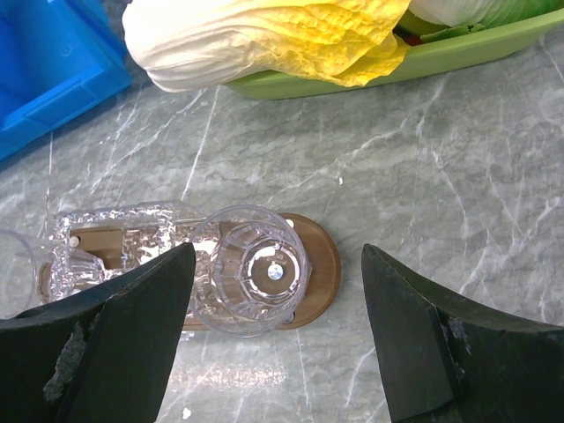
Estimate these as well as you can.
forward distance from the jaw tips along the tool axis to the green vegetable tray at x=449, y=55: 19.1 centimetres.
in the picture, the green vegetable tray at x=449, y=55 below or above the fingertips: Above.
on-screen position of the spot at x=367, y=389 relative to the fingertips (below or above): Below.
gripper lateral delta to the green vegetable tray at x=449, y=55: Right 13.3 centimetres.
